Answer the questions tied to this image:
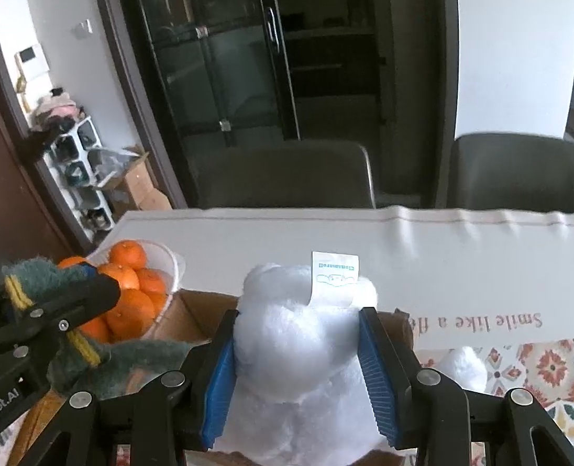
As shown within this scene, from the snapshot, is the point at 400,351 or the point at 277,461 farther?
the point at 277,461

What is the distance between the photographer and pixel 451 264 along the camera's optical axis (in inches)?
18.47

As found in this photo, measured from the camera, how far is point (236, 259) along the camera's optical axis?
0.56m

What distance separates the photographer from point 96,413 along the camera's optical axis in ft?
0.20

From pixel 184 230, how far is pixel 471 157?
615mm

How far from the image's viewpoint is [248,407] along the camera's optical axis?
10.8cm

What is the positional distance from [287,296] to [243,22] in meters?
1.45

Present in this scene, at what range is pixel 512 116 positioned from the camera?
3.565 ft

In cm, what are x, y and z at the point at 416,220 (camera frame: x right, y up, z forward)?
(23.7, 2.3, 56.0)

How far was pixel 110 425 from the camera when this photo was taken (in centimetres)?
6.2

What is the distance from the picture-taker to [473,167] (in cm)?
57.4

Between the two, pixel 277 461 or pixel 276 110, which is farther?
pixel 276 110

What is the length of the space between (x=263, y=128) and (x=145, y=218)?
97.8cm

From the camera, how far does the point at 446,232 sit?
0.52m

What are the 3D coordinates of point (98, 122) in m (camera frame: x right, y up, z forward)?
(-1.088, 0.632, 1.548)

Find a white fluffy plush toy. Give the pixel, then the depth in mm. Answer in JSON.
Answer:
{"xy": [294, 344], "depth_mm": 95}

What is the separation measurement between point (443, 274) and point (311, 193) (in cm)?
29.6

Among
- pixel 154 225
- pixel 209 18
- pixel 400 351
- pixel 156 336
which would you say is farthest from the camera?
pixel 209 18

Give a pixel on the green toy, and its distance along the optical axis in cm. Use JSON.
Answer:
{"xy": [48, 276], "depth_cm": 12.8}
